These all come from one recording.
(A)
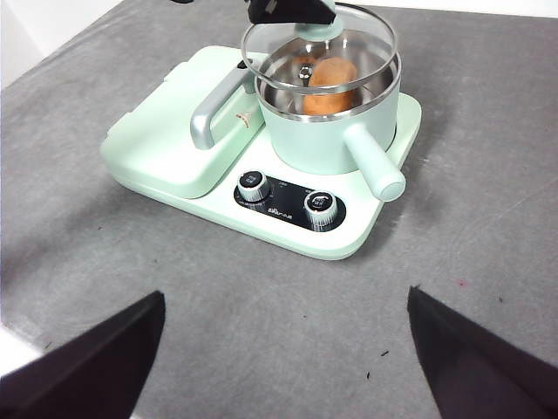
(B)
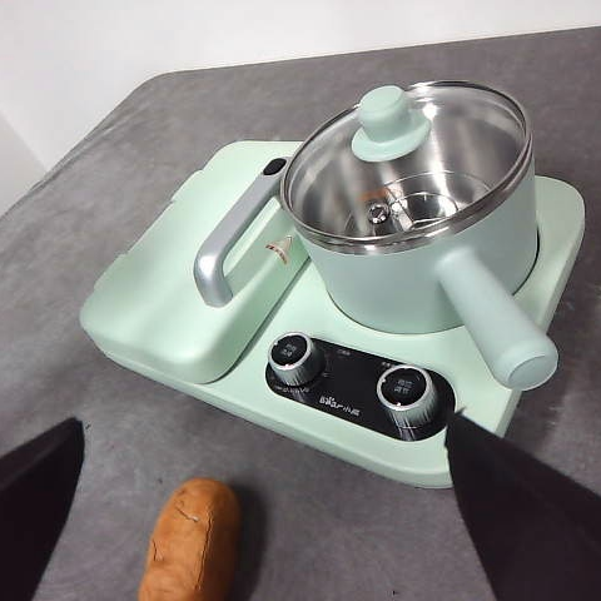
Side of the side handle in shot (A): right.
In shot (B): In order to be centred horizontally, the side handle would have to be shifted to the right.
